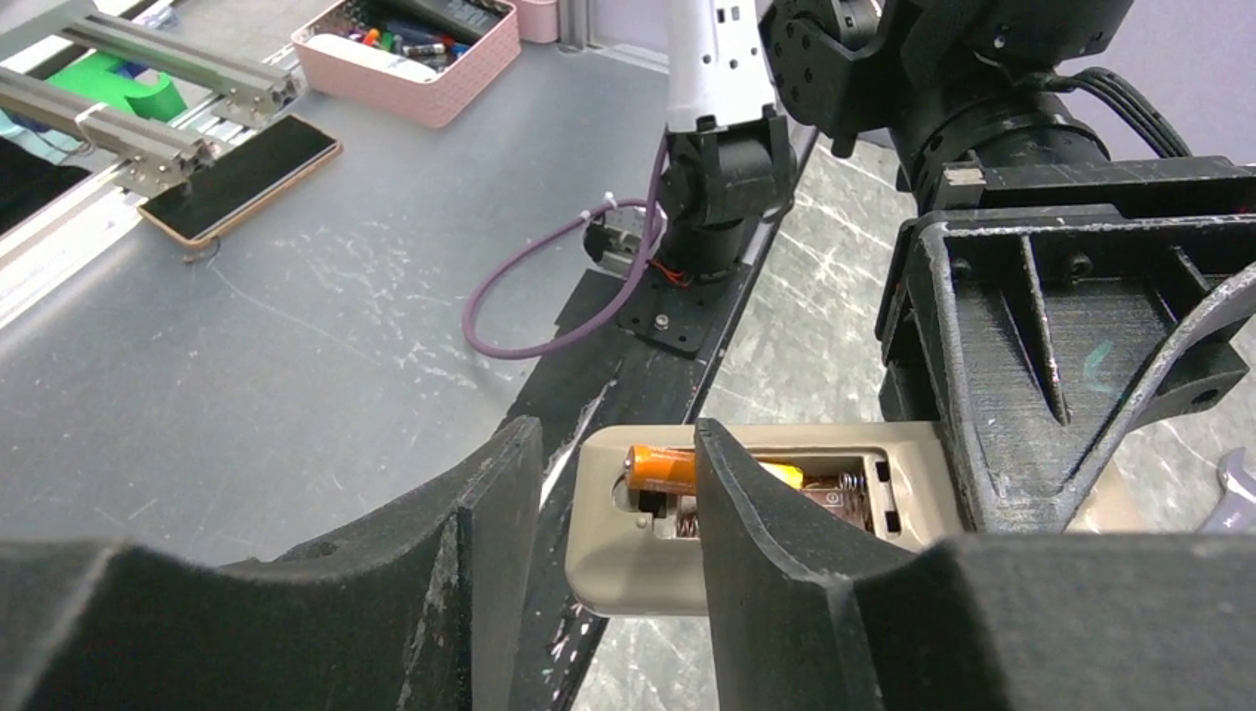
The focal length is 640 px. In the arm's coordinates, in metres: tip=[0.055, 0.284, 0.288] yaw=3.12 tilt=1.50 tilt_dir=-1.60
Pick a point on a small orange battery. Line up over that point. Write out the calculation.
Small orange battery: at (661, 470)
Where the gripper would land: (612, 463)
Error right in the image ~ 0.010 m
Error up in the image ~ -0.008 m
Image right, in the arm's axes = (cos(yaw), sin(yaw)) = (cos(3.12), sin(3.12)) = (-1.000, 0.022)
Image up, in the arm's axes = (-sin(yaw), cos(yaw)) = (-0.022, -1.000)
Move = error right * image right + error up * image up = 0.010 * (-1.000, 0.022) + (-0.008) * (-0.022, -1.000) = (-0.010, 0.008) m
Target = tip + move = (0.055, 0.284) + (-0.010, 0.008) = (0.045, 0.292) m
Distance to move = sqrt((-0.010)**2 + 0.008**2) = 0.013 m
Lined up before moving (within 0.02 m)? 0.013 < 0.02, so yes
